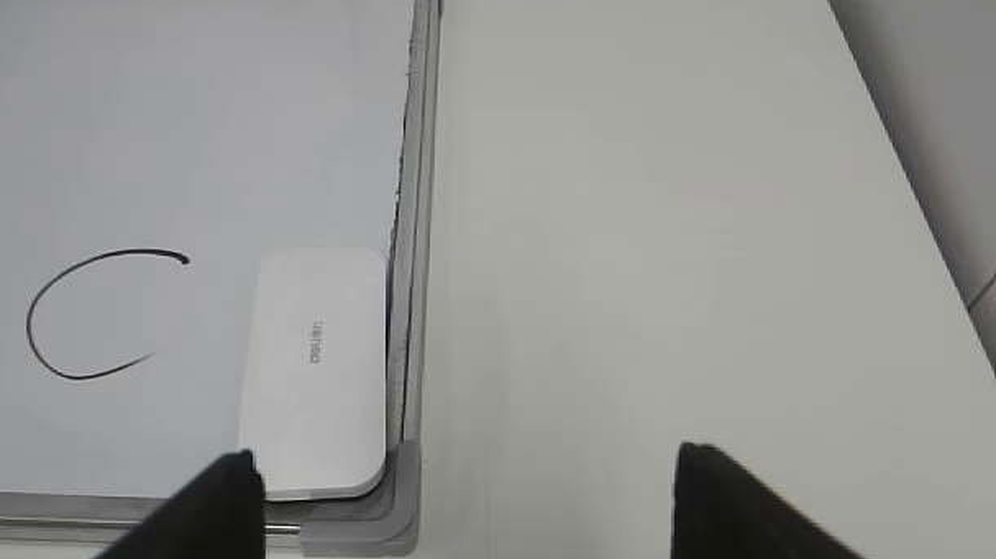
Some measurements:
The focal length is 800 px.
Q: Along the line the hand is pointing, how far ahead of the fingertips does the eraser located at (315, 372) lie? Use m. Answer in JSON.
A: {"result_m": 0.216}
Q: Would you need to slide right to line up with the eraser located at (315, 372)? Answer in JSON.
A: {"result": false}
